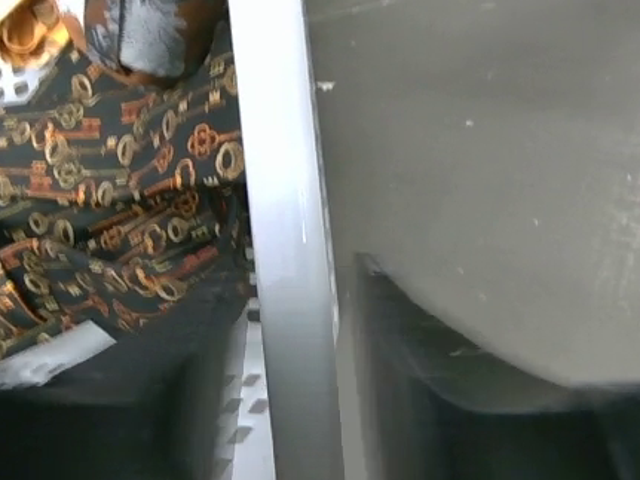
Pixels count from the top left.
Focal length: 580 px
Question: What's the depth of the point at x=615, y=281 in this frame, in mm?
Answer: 178 millimeters

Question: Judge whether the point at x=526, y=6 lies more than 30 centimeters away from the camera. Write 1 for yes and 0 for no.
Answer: 0

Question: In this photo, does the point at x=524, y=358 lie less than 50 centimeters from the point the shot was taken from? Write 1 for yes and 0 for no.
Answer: 1

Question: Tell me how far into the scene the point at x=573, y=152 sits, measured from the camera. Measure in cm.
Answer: 18 centimeters

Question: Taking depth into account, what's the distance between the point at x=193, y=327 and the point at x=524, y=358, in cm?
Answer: 13 centimeters

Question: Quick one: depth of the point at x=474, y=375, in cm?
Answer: 8 centimeters

